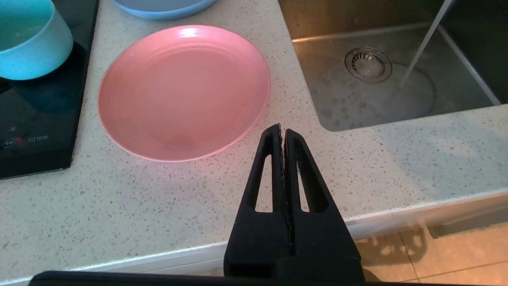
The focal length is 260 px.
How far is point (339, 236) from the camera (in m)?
0.079
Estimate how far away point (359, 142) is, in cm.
30.4
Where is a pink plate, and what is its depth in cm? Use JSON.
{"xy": [185, 91], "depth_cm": 34.4}
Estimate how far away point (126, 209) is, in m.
0.271
